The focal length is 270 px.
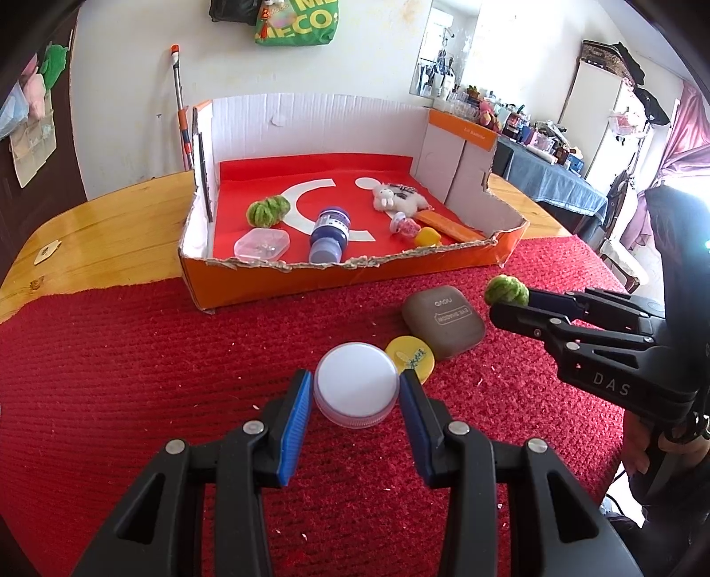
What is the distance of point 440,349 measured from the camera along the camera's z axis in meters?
0.15

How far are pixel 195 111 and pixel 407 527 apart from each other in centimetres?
28.0

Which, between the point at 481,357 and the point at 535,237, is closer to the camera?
the point at 481,357

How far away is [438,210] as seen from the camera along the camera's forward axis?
11.33 inches

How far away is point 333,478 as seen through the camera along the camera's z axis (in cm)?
10.9

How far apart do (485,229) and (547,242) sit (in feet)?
0.50

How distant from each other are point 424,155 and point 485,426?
0.34 meters

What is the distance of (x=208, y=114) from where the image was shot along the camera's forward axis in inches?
7.14

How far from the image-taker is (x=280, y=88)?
0.88 meters

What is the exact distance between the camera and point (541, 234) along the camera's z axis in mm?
340

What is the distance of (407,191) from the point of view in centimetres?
28.1

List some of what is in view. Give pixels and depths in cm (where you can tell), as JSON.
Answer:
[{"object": "yellow cap", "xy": [411, 353], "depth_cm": 14.8}, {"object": "table", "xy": [89, 222]}, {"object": "brown eye-shadow case", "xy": [444, 322], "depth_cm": 15.8}, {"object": "red cloth", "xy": [133, 377], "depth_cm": 11.7}, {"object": "white-lidded round jar", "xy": [356, 391], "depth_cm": 11.4}]

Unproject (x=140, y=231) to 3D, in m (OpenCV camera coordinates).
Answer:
(-0.223, -0.080, 0.209)

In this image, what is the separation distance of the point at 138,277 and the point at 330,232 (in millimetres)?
163

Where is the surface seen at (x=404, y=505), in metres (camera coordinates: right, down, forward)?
(0.023, 0.094, 0.103)

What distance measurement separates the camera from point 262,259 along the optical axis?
0.17m

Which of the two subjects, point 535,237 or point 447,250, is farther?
point 535,237

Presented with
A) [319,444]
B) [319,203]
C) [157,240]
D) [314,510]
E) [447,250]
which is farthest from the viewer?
[319,203]
